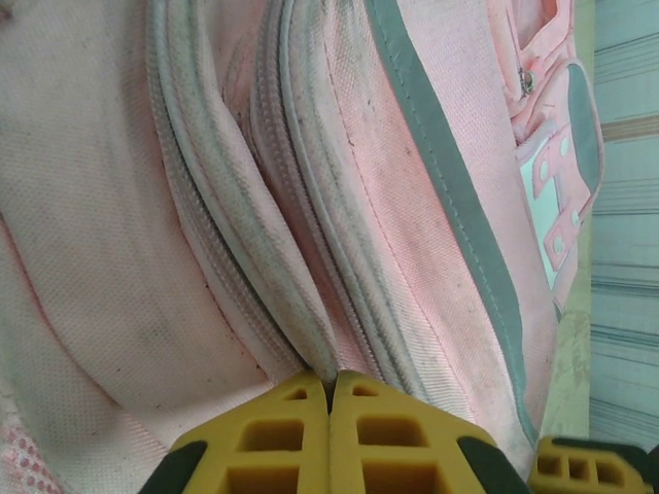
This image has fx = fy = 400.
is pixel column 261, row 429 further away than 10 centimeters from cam No
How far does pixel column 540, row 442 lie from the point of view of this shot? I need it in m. About 0.192 meters
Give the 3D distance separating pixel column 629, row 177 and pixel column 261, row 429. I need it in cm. About 67.1 centimeters
